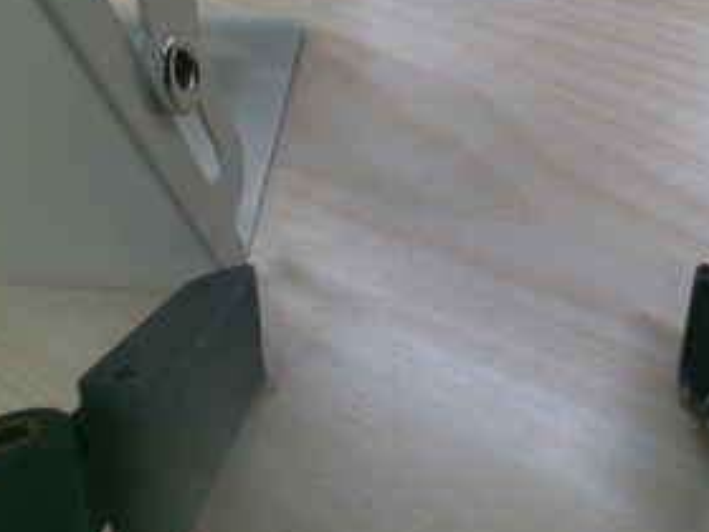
the surface at (705,138) depth from viewpoint: 4.7 inches
the surface at (705,138) to the surface at (669,140) dist: 0.3 inches
nearest to cam (the surface at (300,206)|the surface at (64,226)): the surface at (64,226)
d(the surface at (277,186), the surface at (64,226)): 1.7 inches
est. distance the surface at (231,13) to the surface at (586,173): 4.1 inches
the surface at (277,186) observed depth: 5.0 inches
the surface at (586,173) observed depth: 4.7 inches
